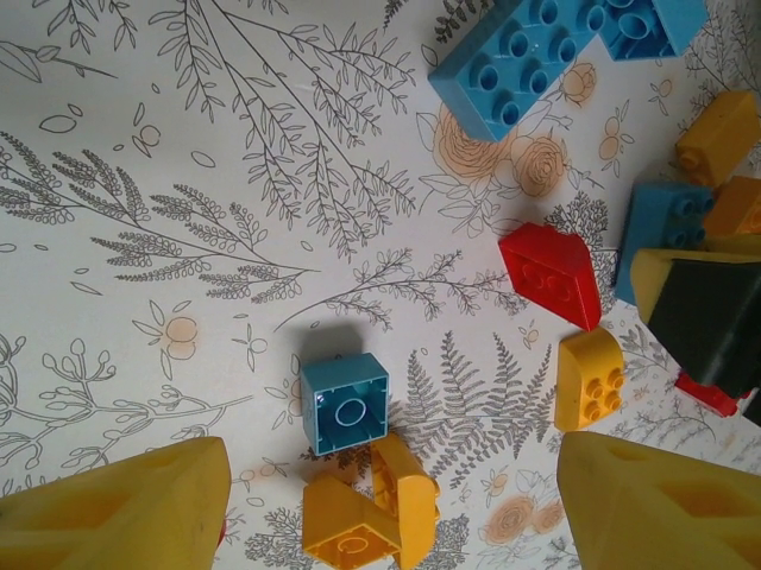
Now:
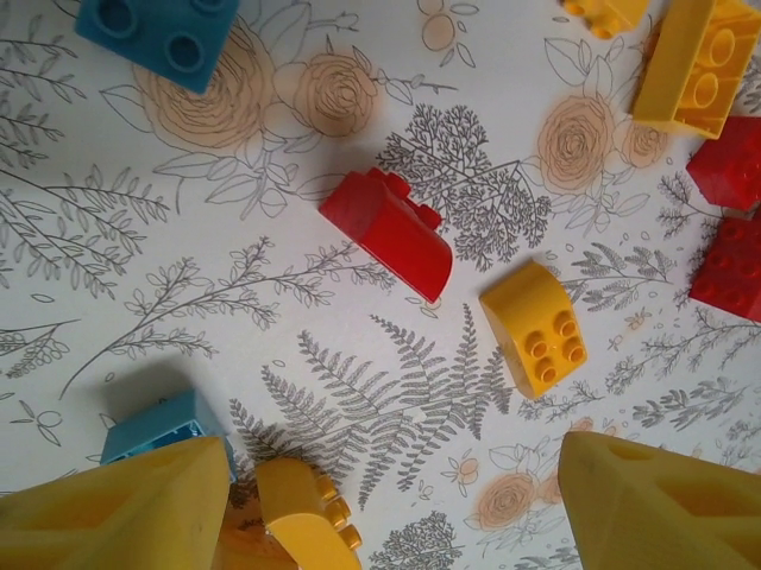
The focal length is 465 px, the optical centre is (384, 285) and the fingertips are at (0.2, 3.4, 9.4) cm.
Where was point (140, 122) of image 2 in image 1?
[428, 142]
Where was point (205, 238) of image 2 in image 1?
[425, 237]
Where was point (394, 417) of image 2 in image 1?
[473, 421]
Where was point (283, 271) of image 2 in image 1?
[458, 280]
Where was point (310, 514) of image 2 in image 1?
[428, 479]
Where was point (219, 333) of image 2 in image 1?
[399, 313]
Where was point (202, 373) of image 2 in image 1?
[374, 343]
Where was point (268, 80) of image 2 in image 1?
[509, 142]
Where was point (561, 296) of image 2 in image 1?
[619, 356]
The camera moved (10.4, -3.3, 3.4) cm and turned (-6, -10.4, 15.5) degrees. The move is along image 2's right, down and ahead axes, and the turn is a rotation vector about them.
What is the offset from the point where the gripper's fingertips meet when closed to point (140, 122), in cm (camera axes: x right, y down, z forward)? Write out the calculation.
In image 1: (428, 142)
Lens distortion: small
With the camera's turn undone = (428, 142) rotated by (6, 10.4, -15.5) degrees = (468, 63)
Shift in x = 468 − 140 = 328 px
Pixels from centre = 468 − 384 = 84 px
Depth = (focal length × move right − pixels from centre × move ahead) ÷ shift = (465 × 10.4 − 84 × 3.4) ÷ 328 = (4836 − 285.6) ÷ 328 = 4550.4 ÷ 328 = 13.9 cm
Right of the camera = (x − centre x) × depth ÷ focal length = (140 − 384) × 13.9 ÷ 465 = -7.3 cm
Down from the camera = (y − centre y) × depth ÷ focal length = (122 − 285) × 13.9 ÷ 465 = -4.9 cm
From the fingertips = (right, down, depth) − fingertips = (-7.3, -4.9, 13.9) − (0.2, 3.4, 9.4) = (-7.5, -8.3, 4.5) cm
Between the fingers? no
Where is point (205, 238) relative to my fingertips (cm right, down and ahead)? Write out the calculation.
In image 1: (425, 237)
Lens distortion: small
With the camera's turn undone = (425, 237) rotated by (6, 10.4, -15.5) degrees = (491, 164)
Shift in x = 491 − 205 = 286 px
Pixels from centre = 491 − 384 = 107 px
Depth = (focal length × move right − pixels from centre × move ahead) ÷ shift = (465 × 10.4 − 107 × 3.4) ÷ 286 = (4836 − 363.8) ÷ 286 = 4472.2 ÷ 286 = 15.6 cm
Right of the camera = (x − centre x) × depth ÷ focal length = (205 − 384) × 15.6 ÷ 465 = -6.0 cm
Down from the camera = (y − centre y) × depth ÷ focal length = (238 − 285) × 15.6 ÷ 465 = -1.6 cm
From the fingertips = (right, down, depth) − fingertips = (-6.0, -1.6, 15.6) − (0.2, 3.4, 9.4) = (-6.2, -5.0, 6.2) cm
Between the fingers? no
